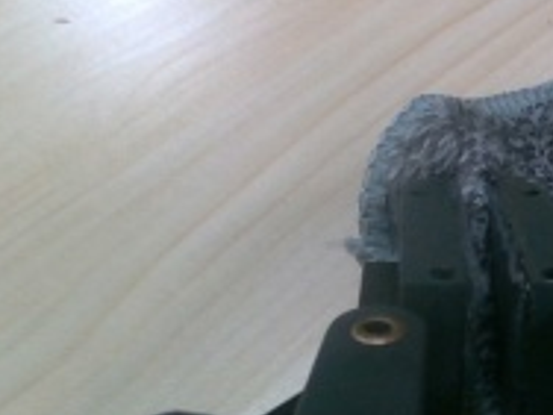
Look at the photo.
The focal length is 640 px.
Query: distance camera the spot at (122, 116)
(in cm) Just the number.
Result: 20.9
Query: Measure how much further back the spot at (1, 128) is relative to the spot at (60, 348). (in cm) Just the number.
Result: 4.1
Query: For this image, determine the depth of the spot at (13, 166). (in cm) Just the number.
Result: 20.3
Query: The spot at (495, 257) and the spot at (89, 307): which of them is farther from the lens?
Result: spot at (89, 307)
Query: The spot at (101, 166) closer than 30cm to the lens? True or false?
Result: True.
